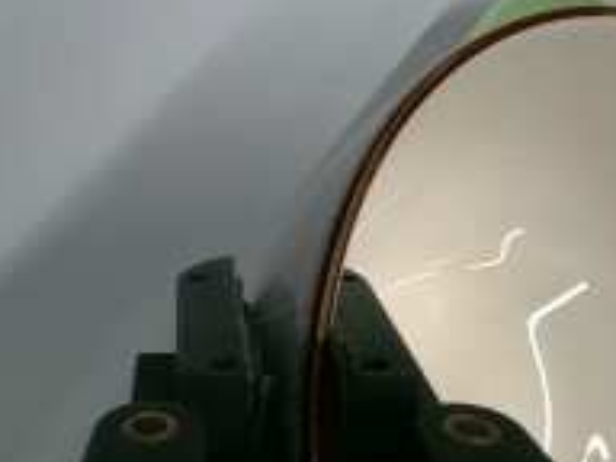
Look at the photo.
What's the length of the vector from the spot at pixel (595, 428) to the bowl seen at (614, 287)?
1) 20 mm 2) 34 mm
2
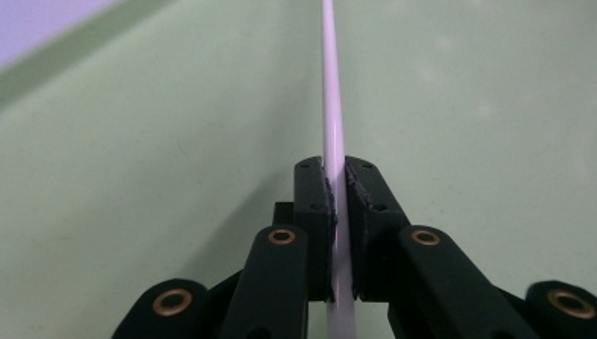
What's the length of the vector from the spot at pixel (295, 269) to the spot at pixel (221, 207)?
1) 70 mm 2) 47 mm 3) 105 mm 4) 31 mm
1
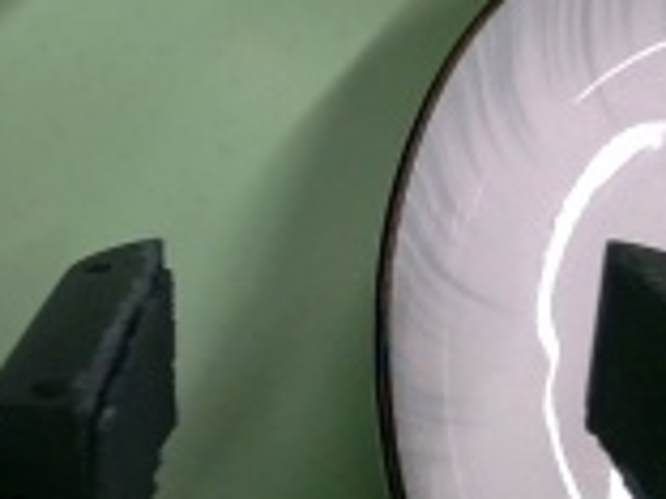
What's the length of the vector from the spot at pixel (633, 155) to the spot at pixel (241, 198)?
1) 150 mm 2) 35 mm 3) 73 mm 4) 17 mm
3
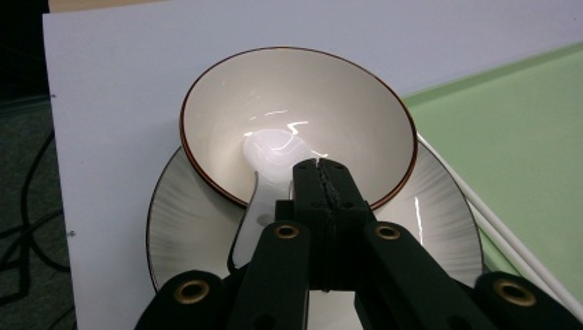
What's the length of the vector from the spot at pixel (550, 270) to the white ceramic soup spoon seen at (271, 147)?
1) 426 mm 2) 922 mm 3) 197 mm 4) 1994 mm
3
